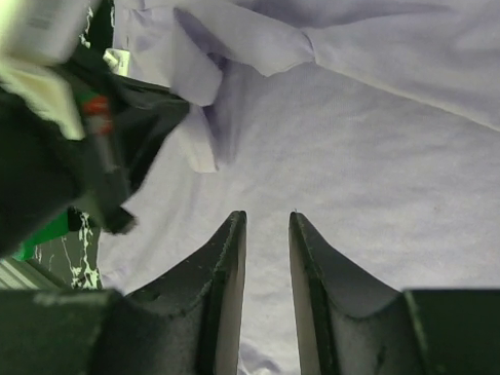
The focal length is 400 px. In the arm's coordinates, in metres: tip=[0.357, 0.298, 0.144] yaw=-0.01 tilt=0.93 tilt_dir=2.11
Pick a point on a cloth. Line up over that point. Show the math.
Cloth: pixel (395, 92)
Going straight down, the gripper lands at: (386, 179)
Gap right in the image: about 0.005 m
Gap up in the image: about 0.053 m
Image right, in the arm's axes = (cos(yaw), sin(yaw)) = (cos(-0.01), sin(-0.01)) = (1.000, -0.010)
Image up, in the arm's axes = (-sin(yaw), cos(yaw)) = (0.010, 1.000)
Move = gap right * image right + gap up * image up = 0.005 * (1.000, -0.010) + 0.053 * (0.010, 1.000) = (0.006, 0.053) m
New position = tip + move = (0.357, 0.298) + (0.006, 0.053) = (0.363, 0.351) m
Distance to move = sqrt(0.006^2 + 0.053^2) = 0.053 m
Lined up before the move (within 0.02 m)? 0.053 >= 0.02, so no
